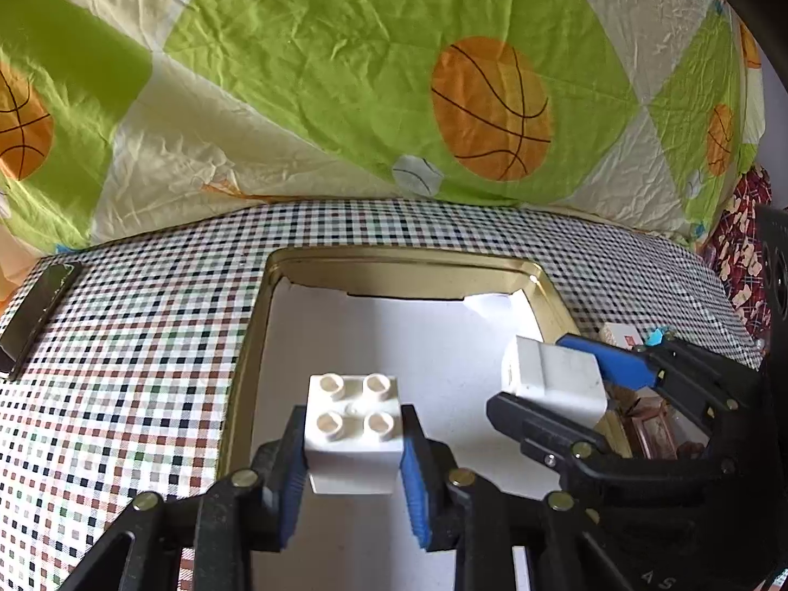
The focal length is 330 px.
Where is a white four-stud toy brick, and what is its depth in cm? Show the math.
Pixel: (352, 432)
Edge pixels: (304, 434), (402, 434)
Size in pixels = 402 - 304 = 98 px
True size: about 3.1 cm
Distance = focal length * true size / size in pixels = 330 * 3.1 / 98 = 10.4 cm
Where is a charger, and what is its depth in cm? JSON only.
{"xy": [552, 378], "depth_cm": 12.1}
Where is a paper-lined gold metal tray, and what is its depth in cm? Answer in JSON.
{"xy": [401, 264], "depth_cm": 22.9}
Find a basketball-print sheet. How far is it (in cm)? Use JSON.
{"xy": [363, 80], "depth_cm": 22.7}
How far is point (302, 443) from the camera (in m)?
0.098
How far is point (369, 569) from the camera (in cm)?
12.8
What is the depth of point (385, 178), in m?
0.333
